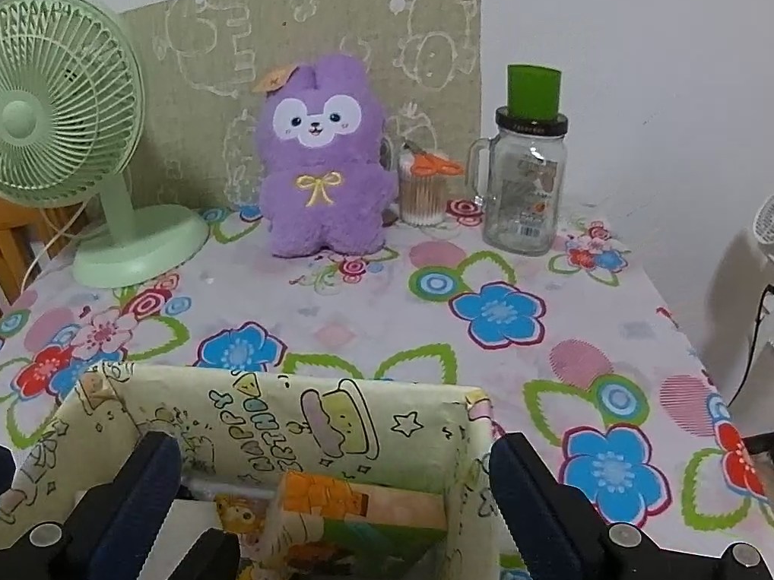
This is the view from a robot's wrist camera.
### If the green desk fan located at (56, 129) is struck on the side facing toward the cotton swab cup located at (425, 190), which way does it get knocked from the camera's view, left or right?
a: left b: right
a

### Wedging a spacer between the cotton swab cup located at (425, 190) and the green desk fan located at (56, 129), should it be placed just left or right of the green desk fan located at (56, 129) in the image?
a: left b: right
b

